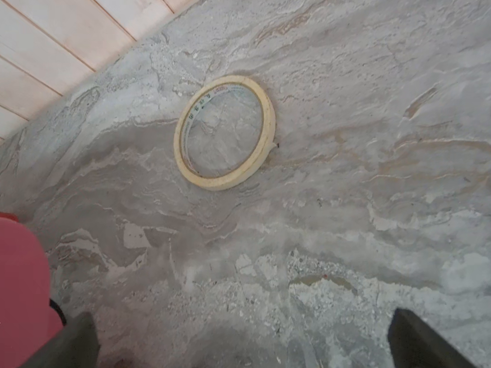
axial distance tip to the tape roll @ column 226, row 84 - 20.0 centimeters
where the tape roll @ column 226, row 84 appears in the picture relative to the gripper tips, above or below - Above
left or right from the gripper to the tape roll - Left
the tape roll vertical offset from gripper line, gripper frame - Up 2.3 centimeters
